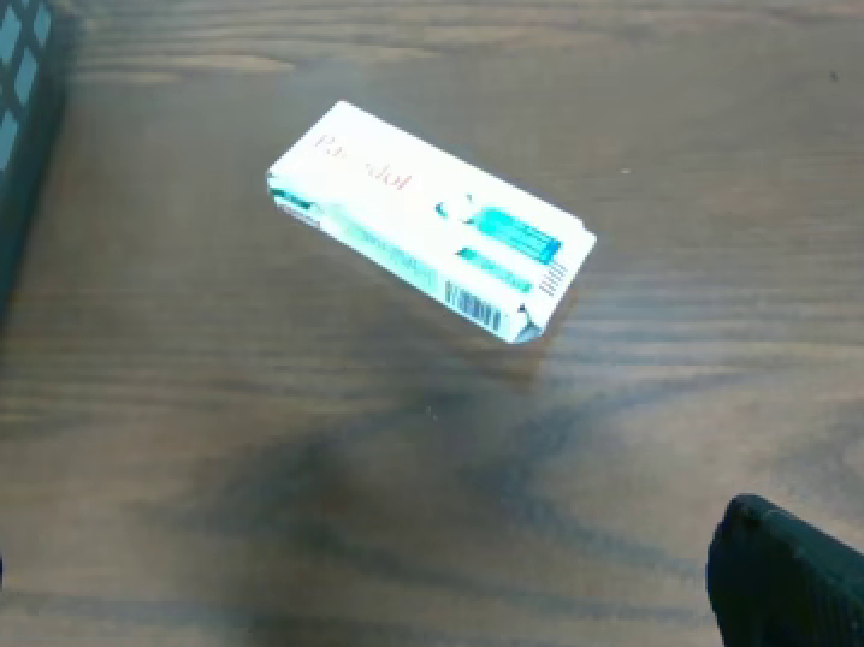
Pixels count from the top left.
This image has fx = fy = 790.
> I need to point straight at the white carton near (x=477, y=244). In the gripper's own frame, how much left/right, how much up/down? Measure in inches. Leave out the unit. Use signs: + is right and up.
1.8, -2.1
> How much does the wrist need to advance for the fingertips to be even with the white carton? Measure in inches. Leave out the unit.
8.0
